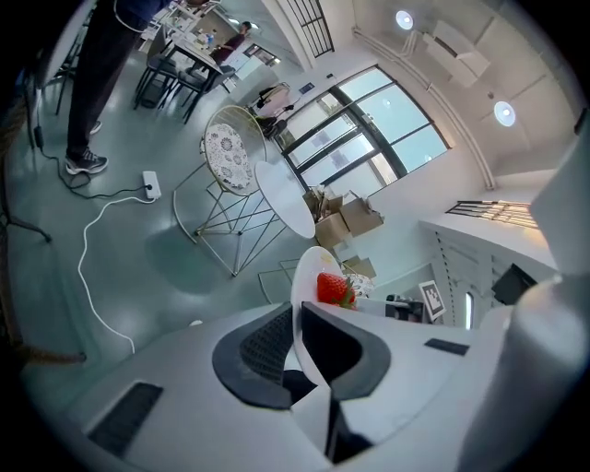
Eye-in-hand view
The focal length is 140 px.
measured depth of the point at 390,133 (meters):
3.0
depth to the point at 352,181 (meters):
3.7
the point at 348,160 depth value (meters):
3.6
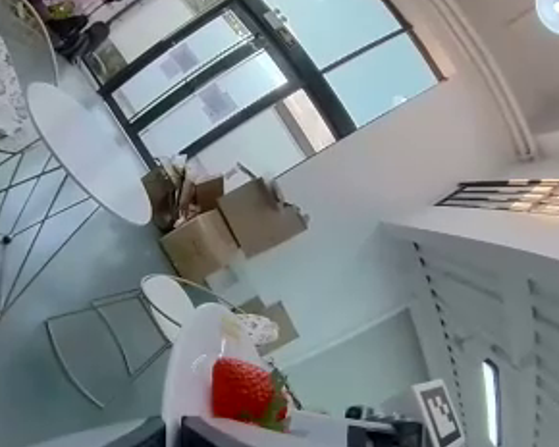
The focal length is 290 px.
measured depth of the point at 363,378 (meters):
4.3
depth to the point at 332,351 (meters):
4.2
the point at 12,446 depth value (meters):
0.4
